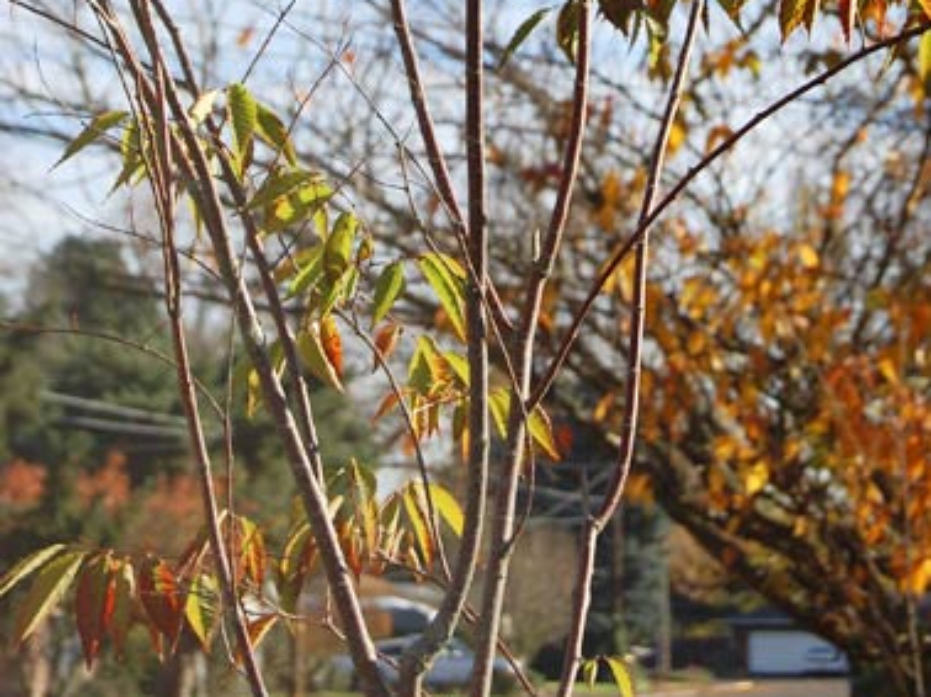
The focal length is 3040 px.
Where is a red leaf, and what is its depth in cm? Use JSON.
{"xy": [94, 604], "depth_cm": 217.9}
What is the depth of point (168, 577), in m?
2.295
